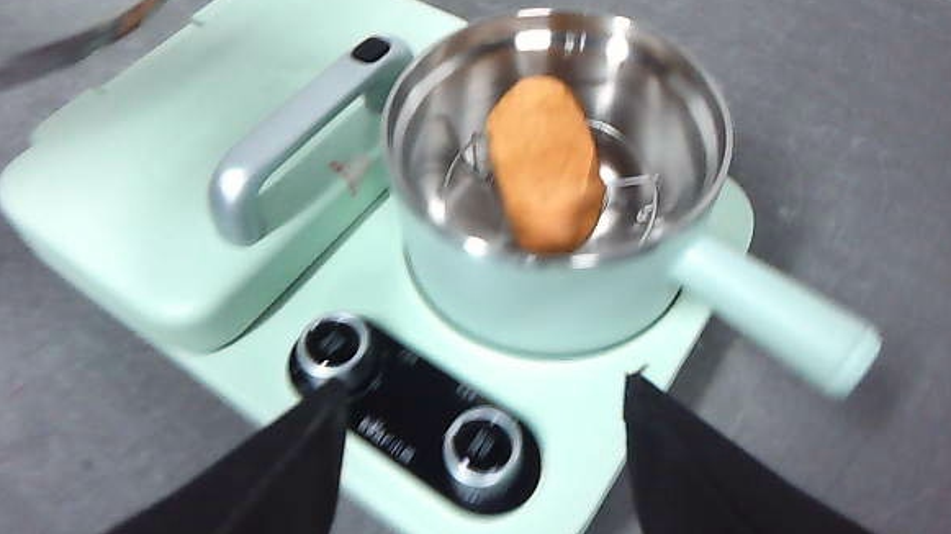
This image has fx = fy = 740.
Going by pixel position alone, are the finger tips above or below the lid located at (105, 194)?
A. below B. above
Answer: A. below
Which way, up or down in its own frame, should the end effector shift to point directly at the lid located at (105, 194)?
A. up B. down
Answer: B. down
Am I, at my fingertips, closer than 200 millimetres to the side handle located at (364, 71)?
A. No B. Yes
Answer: A. No
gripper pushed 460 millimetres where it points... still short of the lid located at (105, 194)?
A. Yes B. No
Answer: B. No
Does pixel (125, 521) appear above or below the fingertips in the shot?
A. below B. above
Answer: A. below
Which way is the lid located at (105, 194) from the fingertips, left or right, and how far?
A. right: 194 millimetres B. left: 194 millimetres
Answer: B. left: 194 millimetres
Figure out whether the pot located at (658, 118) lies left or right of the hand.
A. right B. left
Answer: A. right
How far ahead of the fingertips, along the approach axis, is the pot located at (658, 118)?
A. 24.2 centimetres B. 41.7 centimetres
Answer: A. 24.2 centimetres
